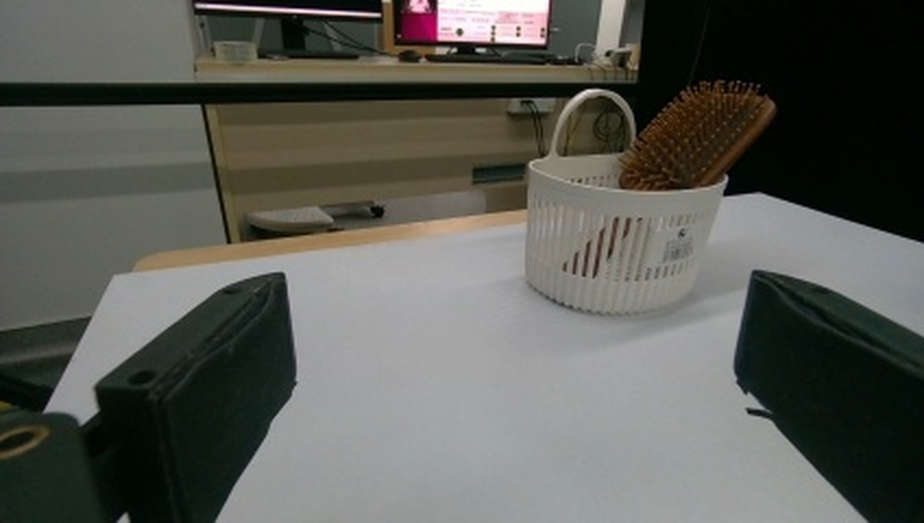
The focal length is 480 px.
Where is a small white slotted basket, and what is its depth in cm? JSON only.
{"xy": [613, 238], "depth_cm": 33.9}
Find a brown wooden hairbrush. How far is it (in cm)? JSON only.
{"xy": [704, 129], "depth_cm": 38.7}
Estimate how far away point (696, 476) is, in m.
0.23
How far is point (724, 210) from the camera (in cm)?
62.0
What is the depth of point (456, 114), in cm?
156.4
